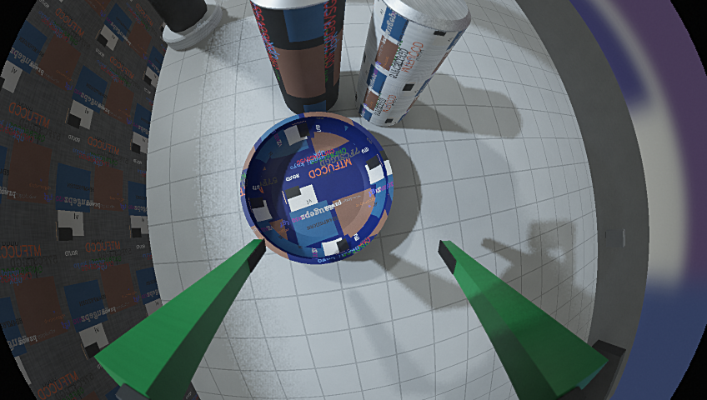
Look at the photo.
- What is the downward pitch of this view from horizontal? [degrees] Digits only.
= 83
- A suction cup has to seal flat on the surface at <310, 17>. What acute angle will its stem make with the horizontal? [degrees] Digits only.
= 0
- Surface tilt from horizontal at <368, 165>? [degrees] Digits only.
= 49
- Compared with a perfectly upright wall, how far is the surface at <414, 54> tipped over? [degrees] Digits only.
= 0
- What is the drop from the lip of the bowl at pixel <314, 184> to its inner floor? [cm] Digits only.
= 3
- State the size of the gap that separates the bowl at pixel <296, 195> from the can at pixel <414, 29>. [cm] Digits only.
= 2
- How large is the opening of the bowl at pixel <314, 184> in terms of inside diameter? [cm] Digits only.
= 11
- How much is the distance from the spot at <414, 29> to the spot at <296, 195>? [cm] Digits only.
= 15
